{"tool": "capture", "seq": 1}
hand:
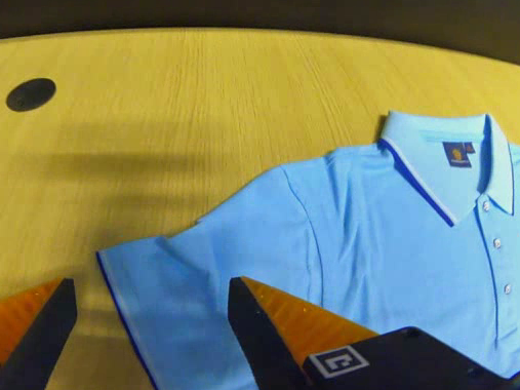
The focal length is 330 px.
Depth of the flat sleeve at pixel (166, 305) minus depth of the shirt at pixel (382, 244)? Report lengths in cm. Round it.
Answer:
-5 centimetres
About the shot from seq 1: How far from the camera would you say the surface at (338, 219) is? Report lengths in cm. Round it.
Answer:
22 centimetres
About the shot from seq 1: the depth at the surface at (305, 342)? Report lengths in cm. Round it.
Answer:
10 centimetres
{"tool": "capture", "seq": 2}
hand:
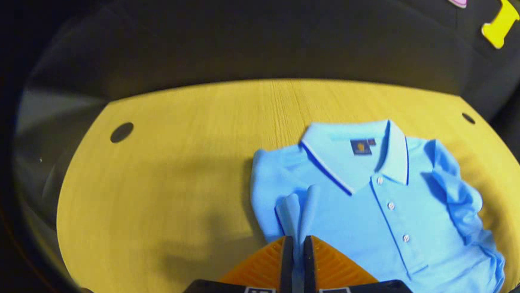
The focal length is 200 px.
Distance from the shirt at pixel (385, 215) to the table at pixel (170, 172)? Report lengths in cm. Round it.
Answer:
27 centimetres
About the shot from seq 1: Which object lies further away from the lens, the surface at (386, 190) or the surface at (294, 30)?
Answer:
the surface at (294, 30)
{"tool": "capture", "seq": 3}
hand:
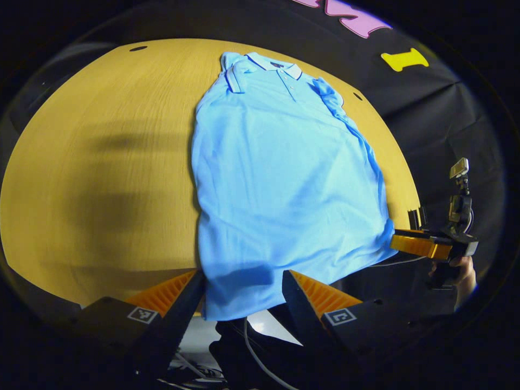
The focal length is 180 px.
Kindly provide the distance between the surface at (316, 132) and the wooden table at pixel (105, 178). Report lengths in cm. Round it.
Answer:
29 centimetres
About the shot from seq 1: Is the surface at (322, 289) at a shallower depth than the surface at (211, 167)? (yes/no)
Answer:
yes
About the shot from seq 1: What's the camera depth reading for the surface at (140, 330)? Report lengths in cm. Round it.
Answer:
16 centimetres
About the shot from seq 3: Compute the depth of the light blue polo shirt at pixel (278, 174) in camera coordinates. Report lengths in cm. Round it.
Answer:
19 centimetres
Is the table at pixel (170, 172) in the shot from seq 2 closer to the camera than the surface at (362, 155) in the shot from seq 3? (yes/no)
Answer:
yes
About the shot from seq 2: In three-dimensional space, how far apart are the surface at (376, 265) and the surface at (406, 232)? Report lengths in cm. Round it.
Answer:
6 centimetres
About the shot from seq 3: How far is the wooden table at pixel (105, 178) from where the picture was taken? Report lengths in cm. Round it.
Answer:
11 centimetres
